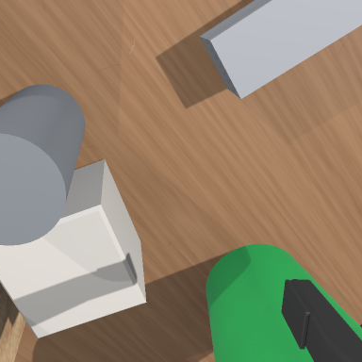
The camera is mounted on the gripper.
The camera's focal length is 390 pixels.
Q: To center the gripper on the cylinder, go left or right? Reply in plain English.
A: The cylinder? left.
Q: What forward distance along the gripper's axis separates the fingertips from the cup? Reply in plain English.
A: About 0.049 m.
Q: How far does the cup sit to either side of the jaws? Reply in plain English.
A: I'd say 0.053 m to the right.
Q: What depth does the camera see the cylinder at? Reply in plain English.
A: The camera is 0.109 m from the cylinder.
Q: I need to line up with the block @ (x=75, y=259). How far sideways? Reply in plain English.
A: Estimate: 0.020 m to the left.
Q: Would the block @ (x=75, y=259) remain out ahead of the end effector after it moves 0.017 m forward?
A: Yes.
